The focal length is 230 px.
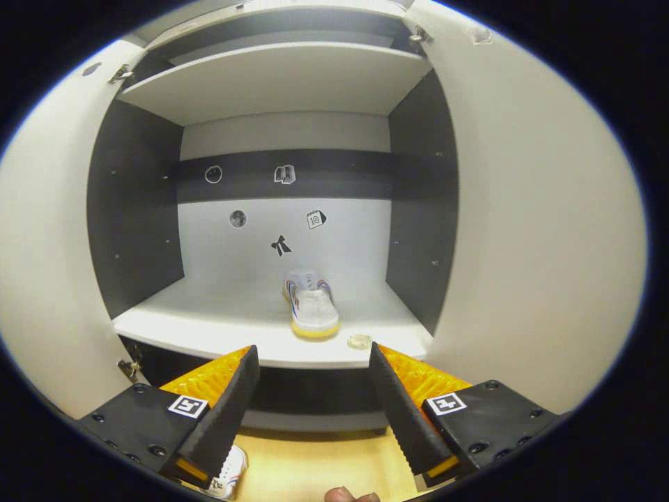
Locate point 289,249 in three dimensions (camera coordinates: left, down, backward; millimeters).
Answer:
(98, -4, -476)

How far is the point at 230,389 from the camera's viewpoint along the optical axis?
0.250 ft

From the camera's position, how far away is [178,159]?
1.270ft

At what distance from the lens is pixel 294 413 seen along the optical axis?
274 millimetres

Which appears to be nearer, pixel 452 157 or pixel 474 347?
pixel 474 347

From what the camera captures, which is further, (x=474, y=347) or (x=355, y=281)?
(x=355, y=281)

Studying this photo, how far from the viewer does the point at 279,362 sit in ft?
0.693

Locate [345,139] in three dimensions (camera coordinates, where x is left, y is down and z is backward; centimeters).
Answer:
(-3.0, -27.8, -43.1)

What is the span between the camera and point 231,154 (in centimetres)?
41.3

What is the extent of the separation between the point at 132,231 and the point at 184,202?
180 millimetres

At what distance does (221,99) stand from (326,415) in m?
0.686

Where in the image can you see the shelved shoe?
(310, 307)

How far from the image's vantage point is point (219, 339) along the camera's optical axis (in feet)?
0.776

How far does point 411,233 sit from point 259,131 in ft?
1.327

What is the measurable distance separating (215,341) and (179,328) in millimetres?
73

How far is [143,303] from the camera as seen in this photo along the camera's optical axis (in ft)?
0.945

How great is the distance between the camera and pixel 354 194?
0.462m

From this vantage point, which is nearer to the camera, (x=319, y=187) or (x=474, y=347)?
(x=474, y=347)
